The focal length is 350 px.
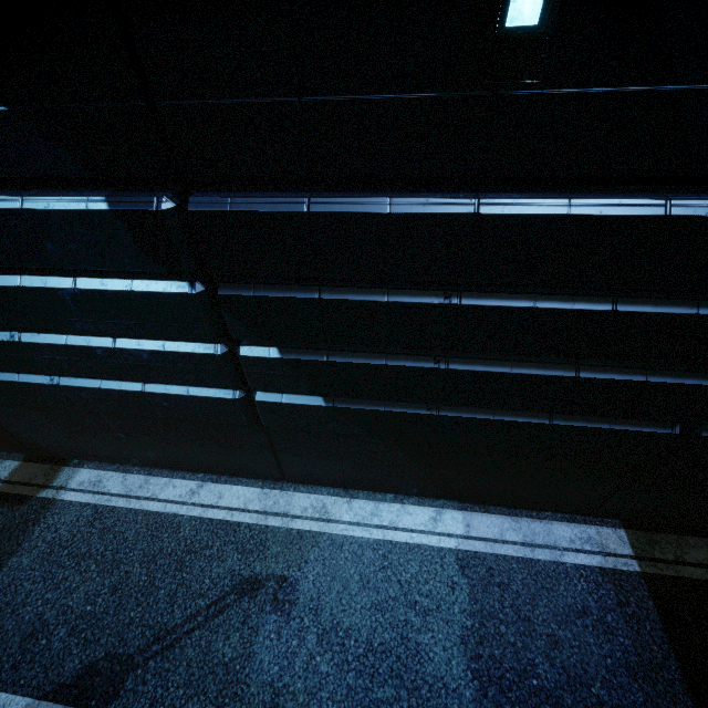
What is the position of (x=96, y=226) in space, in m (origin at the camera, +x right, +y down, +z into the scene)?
(-2.64, -1.31, 3.64)

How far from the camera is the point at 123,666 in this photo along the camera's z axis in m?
5.44

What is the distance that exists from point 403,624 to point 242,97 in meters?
7.22

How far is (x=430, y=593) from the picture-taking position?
5.97m

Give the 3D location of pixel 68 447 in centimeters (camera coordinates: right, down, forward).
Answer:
(-624, 204, 772)

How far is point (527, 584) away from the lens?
601 centimetres

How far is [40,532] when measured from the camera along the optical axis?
275 inches

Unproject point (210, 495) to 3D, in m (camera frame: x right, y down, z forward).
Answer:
(-3.00, 2.95, 7.41)

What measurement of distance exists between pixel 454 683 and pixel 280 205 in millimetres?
6796

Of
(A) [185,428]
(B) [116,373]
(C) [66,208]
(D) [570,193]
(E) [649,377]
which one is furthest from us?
(A) [185,428]

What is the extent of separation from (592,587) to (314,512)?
497 cm

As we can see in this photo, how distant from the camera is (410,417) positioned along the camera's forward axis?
509 cm

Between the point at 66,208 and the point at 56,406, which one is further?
the point at 56,406

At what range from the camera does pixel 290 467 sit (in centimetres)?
701

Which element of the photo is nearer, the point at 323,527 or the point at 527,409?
the point at 527,409

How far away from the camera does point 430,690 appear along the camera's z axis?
5.11 meters

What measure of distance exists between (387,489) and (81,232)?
6314 mm

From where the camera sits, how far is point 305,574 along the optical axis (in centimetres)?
626

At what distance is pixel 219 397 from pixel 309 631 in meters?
4.01

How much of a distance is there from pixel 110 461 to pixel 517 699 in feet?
28.4

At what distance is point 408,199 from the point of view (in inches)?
123

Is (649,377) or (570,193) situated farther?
(649,377)

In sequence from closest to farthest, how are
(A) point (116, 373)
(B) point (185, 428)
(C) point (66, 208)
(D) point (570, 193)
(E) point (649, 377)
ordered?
(D) point (570, 193) → (C) point (66, 208) → (E) point (649, 377) → (A) point (116, 373) → (B) point (185, 428)
